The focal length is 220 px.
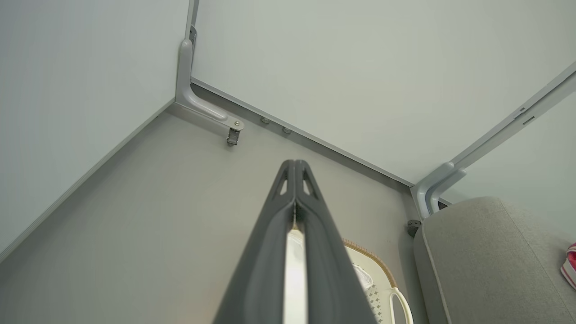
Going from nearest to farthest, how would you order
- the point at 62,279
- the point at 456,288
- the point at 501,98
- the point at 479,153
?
1. the point at 62,279
2. the point at 456,288
3. the point at 501,98
4. the point at 479,153

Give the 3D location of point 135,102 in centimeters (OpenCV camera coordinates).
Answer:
(-31.9, -10.8, 44.7)

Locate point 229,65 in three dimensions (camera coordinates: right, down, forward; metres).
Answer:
(-0.183, -0.272, 0.671)

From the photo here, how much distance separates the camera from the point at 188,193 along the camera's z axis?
0.546m

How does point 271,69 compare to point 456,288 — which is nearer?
point 456,288

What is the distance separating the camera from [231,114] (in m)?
0.804

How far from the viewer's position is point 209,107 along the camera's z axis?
0.642 meters

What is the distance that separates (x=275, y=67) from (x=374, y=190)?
0.589 meters

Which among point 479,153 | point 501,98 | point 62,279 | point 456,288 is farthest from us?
point 479,153

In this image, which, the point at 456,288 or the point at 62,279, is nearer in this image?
the point at 62,279

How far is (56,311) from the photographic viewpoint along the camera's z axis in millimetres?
322

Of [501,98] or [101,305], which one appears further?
[501,98]

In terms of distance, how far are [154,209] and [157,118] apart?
29.8 centimetres

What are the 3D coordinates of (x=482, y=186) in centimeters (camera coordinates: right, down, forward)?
(75.1, 12.6, 83.8)

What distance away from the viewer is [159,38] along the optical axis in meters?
0.428

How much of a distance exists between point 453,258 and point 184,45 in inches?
32.87

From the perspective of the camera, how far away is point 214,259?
47.5 cm

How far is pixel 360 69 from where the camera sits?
0.624m

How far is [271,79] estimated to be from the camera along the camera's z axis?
680 mm

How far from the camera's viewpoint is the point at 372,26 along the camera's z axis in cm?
55.0

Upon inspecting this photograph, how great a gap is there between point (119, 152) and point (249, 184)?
337 millimetres

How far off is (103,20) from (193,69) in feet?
1.386

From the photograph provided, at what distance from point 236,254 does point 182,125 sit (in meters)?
0.419
